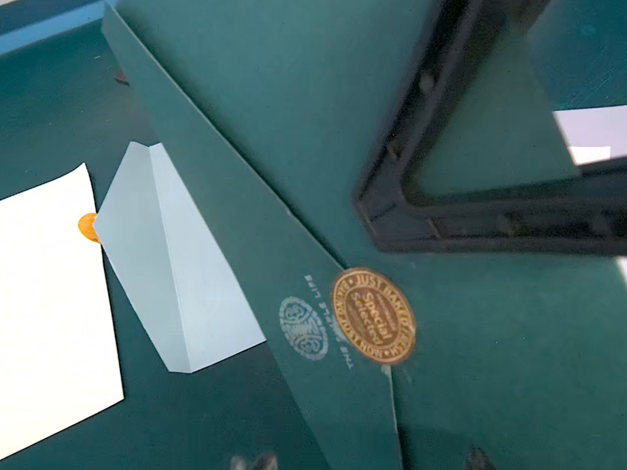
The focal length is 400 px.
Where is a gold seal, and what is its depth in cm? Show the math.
Position in the image: (372, 315)
Endpoints: (338, 277), (409, 354)
Apparent size = sqrt((409 - 338)^2 + (354 - 277)^2) = 105 px
Real size ≈ 2.8 cm
Distance from the camera = focal length * real size / apparent size = 400 * 2.8 / 105 = 10.7 cm
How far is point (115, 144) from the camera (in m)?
0.38
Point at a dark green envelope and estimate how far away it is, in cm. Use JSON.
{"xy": [289, 31], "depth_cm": 10.0}
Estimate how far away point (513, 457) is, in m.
0.10
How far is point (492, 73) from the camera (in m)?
0.07
